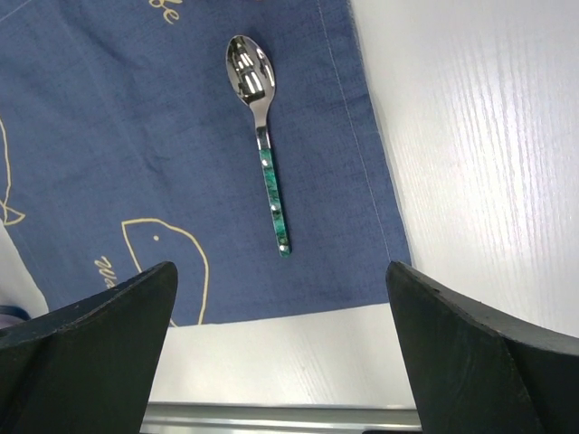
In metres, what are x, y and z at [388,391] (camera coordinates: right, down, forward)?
(0.115, 0.200, 0.409)

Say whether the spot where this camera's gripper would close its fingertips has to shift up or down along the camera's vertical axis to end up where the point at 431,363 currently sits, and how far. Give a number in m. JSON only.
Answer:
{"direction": "down", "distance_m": 0.022}

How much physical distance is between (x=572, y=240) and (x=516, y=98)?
0.13m

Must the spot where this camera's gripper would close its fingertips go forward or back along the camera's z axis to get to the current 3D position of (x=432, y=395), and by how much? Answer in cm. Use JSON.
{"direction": "back", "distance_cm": 4.5}

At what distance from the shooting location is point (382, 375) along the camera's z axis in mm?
402

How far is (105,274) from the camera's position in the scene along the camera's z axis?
0.48 m

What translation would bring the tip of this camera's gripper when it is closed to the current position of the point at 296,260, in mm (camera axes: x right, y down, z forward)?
(11, 23, 228)

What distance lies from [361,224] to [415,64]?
0.14 meters

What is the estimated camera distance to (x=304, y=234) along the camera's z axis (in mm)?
361

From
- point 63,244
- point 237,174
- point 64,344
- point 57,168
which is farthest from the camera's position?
point 63,244

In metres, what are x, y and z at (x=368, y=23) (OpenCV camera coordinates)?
(0.063, -0.155, 0.278)

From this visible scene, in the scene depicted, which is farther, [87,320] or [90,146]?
[90,146]

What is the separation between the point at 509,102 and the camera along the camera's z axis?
0.881ft

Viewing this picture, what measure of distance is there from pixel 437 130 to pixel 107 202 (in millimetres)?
374

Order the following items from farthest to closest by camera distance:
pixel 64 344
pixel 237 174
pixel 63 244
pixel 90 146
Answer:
pixel 63 244 → pixel 90 146 → pixel 237 174 → pixel 64 344

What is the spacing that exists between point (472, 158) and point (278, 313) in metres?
0.26

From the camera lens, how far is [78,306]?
9.6 centimetres

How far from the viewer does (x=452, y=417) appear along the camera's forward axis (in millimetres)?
91

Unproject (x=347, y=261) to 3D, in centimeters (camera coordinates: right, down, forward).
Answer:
(5.9, 4.2, 35.9)

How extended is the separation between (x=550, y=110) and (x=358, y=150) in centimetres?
14.5

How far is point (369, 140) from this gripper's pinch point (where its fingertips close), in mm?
196

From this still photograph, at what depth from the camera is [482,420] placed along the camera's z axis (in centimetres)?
7.8

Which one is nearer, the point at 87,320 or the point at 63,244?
the point at 87,320

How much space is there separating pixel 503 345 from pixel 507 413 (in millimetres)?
13

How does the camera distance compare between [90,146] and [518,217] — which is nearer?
[518,217]

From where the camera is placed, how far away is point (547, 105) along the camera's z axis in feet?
0.86

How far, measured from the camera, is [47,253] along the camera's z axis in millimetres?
499
